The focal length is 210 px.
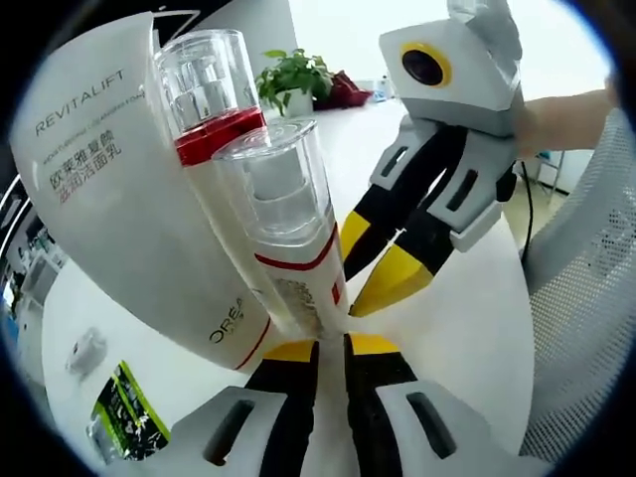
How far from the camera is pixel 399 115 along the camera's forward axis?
608 mm

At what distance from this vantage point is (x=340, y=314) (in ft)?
0.34

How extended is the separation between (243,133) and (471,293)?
0.17 metres

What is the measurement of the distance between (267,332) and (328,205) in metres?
0.08

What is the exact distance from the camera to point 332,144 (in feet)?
1.37

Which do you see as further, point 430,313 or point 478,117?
point 430,313

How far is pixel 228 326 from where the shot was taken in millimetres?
79

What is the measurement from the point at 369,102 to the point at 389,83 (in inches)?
15.95

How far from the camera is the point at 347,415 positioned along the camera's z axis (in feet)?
0.29

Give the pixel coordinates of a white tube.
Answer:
[109,189]

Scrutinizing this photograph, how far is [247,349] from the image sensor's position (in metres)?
0.09

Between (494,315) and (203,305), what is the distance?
17.9 centimetres

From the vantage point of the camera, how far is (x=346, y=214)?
22.4 centimetres

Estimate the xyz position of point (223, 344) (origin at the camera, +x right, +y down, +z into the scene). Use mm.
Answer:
(-44, 47, 78)

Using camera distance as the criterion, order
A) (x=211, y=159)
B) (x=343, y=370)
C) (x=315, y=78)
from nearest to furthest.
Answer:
(x=211, y=159)
(x=343, y=370)
(x=315, y=78)

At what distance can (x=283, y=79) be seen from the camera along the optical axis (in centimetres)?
65.4

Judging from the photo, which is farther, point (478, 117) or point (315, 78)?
point (315, 78)

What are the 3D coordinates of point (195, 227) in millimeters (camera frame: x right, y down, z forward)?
(-43, -4, 62)
